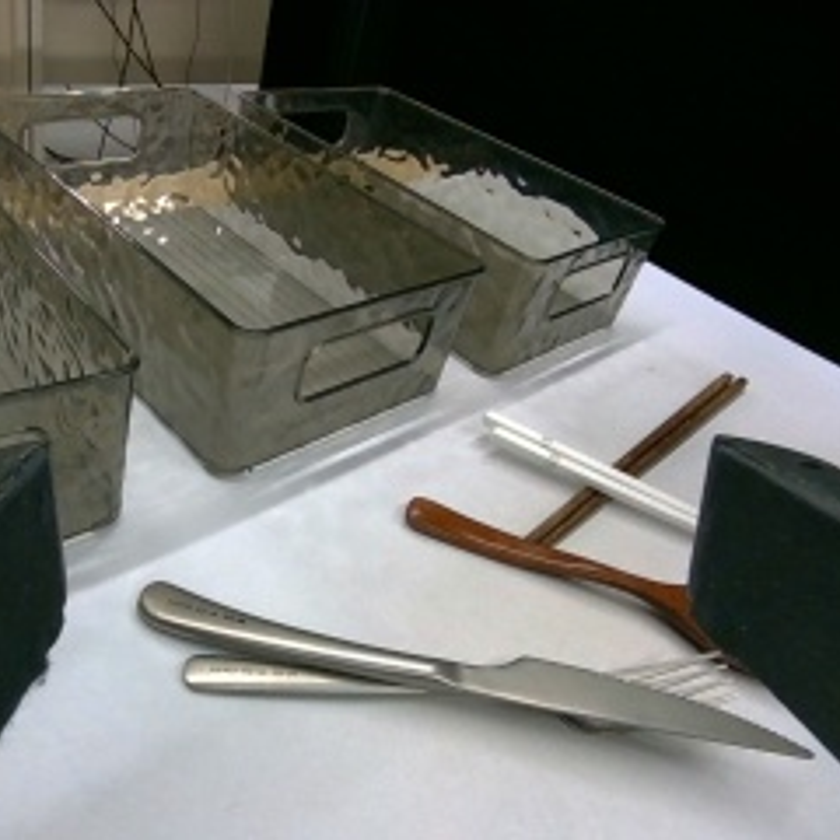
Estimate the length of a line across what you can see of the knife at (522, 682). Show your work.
True size ≈ 22.3 cm
Edge pixels: (142, 605), (783, 736)
Size in pixels = √((783 − 142)² + (736 − 605)²) = 654 px
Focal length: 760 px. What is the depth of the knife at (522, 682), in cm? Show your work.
Depth = focal length × true size / size in pixels = 760 × 22.3 / 654 = 25.9 cm
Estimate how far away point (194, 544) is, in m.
0.30
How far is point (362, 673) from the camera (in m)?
0.26
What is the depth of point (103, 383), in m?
0.25
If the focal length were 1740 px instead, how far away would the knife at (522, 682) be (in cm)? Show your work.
Depth = focal length × true size / size in pixels = 1740 × 22.3 / 654 = 59.3 cm
